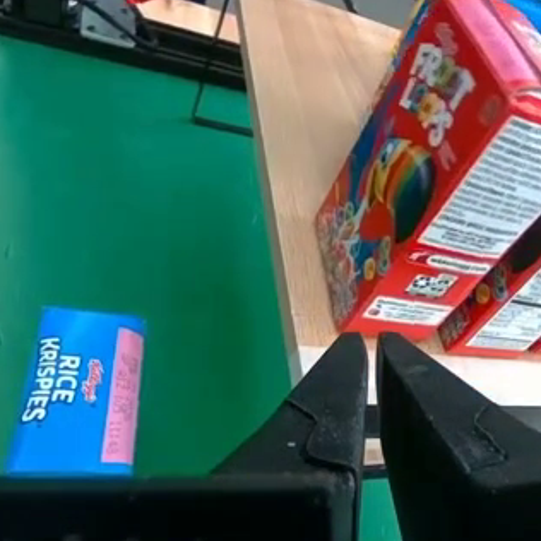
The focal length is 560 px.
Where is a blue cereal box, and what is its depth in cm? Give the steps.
Position in the image: (79, 406)
Edges: (25, 389), (137, 400)
Apparent size = sqrt((137 - 25)^2 + (400 - 389)^2) = 113 px
Actual size ≈ 3.8 cm
Distance = focal length * actual size / apparent size = 560 * 3.8 / 113 = 18.8 cm
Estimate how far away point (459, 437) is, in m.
0.066
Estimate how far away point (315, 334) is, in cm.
23.1
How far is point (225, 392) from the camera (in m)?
0.363
